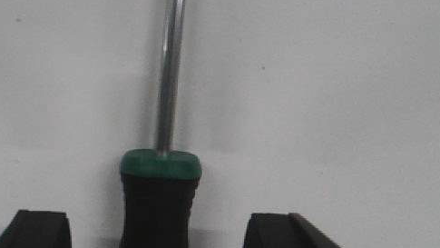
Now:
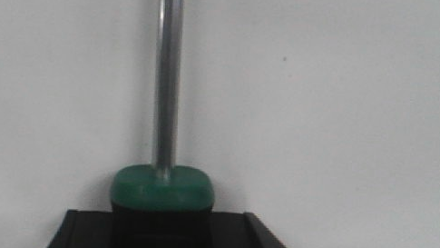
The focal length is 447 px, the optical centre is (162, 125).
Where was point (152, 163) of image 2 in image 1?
[154, 147]
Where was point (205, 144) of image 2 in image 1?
[194, 134]
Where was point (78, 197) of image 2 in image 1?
[92, 175]
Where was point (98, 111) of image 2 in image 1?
[110, 106]
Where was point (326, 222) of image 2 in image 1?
[290, 198]
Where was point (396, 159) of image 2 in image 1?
[345, 148]
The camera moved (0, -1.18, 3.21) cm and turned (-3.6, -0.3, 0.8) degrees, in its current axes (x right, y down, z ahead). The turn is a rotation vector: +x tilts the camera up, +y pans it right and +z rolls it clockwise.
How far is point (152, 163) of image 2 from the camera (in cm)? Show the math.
In image 1: (154, 147)
Lens distortion: small
Corrected for the turn = (154, 147) rotated by (3.6, 0.3, -0.8) degrees = (156, 119)
Shift in y = 119 − 163 = -44 px
Pixels from centre = 119 − 125 = -6 px
Depth = (focal length × move down − pixels from centre × move ahead) ÷ shift = (447 × (-1.18) − (-6) × 3.21) ÷ (-44) = (-527.46 − (-19.26)) ÷ (-44) = -508.2 ÷ (-44) = 11.5 cm
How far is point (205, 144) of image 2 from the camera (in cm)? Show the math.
In image 1: (194, 134)
Lens distortion: small
Corrected for the turn = (194, 134) rotated by (3.6, 0.3, -0.8) degrees = (196, 105)
Shift in y = 105 − 144 = -39 px
Pixels from centre = 105 − 125 = -20 px
Depth = (focal length × move down − pixels from centre × move ahead) ÷ shift = (447 × (-1.18) − (-20) × 3.21) ÷ (-39) = (-527.46 − (-64.2)) ÷ (-39) = -463.26 ÷ (-39) = 11.9 cm
